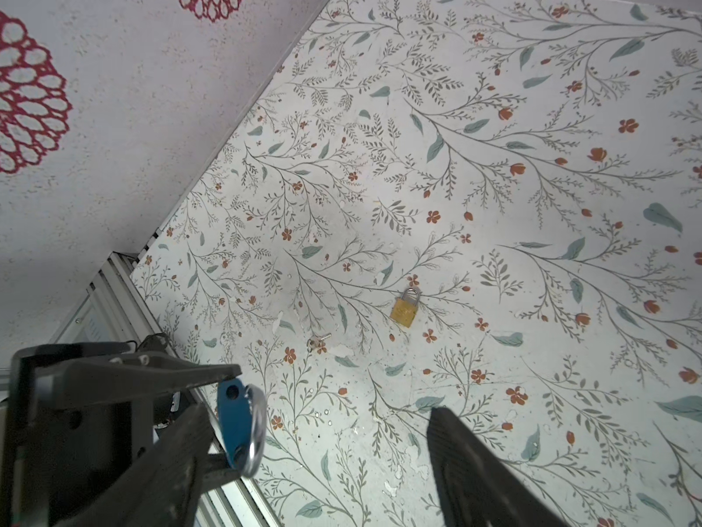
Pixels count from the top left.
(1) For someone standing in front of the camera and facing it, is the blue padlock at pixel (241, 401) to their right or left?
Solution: right
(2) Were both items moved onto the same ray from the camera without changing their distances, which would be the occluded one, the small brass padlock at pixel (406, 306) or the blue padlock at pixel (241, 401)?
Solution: the small brass padlock
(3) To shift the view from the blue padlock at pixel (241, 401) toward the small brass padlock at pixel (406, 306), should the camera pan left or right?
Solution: right
